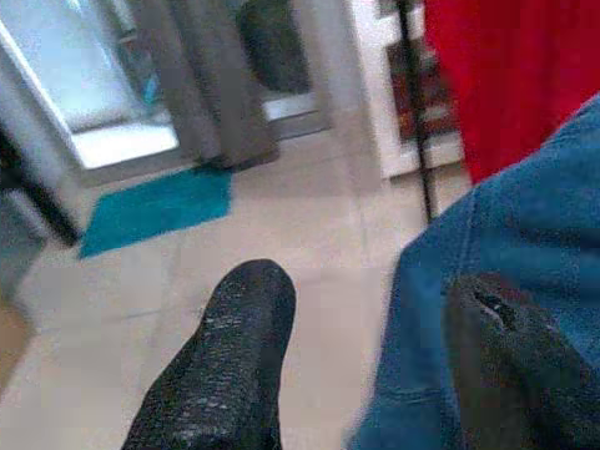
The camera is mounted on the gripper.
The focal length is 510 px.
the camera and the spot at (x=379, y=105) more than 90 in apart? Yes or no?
no
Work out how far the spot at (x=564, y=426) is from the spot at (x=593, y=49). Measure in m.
Straight line: 0.594 m.
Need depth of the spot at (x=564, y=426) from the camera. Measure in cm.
5.9 cm from the camera.
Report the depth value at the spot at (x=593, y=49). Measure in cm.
Somewhere near 53.5 cm.
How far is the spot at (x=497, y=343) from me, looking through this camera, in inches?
Around 2.8 in.
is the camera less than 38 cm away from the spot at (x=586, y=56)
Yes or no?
no
